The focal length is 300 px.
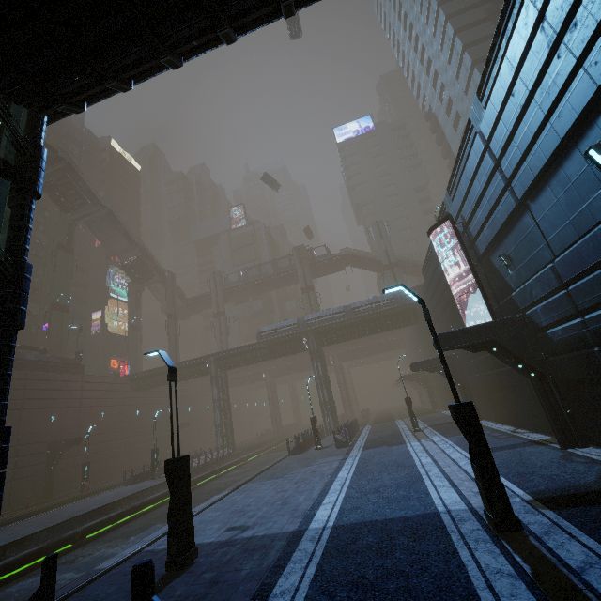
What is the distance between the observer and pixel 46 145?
36750 millimetres

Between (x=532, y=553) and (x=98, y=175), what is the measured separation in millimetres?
82460

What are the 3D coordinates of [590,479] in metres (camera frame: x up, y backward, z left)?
(-4.60, -7.73, -7.46)

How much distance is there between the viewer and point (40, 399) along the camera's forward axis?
3045 cm

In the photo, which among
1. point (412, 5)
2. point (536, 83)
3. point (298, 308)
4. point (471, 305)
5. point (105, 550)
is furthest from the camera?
point (298, 308)

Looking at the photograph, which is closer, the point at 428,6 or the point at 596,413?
the point at 596,413

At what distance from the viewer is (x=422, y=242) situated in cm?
6291

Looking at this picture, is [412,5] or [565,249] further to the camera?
[412,5]

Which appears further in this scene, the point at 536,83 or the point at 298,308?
the point at 298,308

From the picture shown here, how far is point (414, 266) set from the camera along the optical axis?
49344 millimetres

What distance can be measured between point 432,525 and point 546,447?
768cm

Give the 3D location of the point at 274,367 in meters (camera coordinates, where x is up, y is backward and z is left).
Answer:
(-12.88, -57.62, 4.95)

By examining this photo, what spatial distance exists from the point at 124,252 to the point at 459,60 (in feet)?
179

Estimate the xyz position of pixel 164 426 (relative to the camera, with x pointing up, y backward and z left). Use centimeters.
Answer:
(-1931, -4594, 2074)

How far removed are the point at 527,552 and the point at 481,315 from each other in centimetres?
1393

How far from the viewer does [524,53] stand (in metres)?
8.48

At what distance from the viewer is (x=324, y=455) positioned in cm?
2019

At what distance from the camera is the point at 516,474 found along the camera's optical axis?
9.18 meters

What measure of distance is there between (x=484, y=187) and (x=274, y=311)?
56258 millimetres

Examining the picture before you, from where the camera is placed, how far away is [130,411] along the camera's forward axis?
4075cm

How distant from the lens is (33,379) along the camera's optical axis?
30250 millimetres

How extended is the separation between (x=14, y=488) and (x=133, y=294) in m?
32.3

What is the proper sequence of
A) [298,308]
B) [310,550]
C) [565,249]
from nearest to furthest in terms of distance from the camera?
[310,550]
[565,249]
[298,308]
